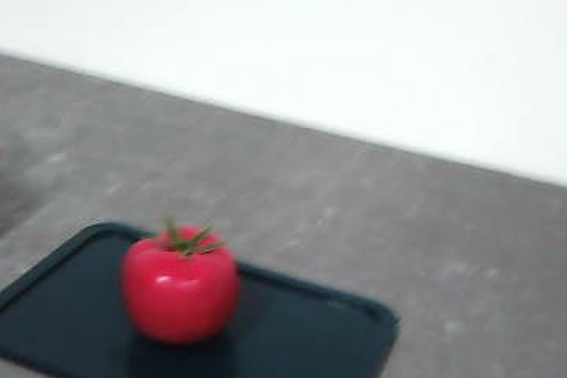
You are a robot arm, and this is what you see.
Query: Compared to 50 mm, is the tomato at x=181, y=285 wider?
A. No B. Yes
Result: B.
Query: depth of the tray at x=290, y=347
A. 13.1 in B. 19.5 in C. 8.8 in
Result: B.
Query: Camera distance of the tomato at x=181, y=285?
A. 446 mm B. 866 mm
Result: A.
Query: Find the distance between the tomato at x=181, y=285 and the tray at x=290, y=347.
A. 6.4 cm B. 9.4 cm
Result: B.
